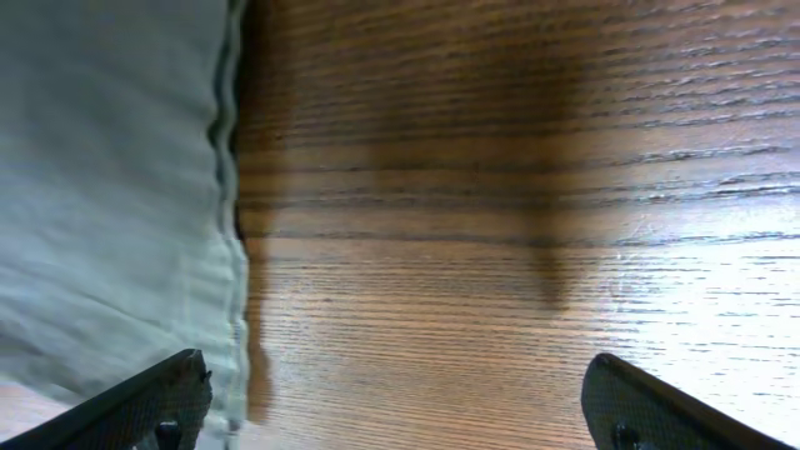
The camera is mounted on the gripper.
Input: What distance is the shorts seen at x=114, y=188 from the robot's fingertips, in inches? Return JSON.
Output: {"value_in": 4.7}
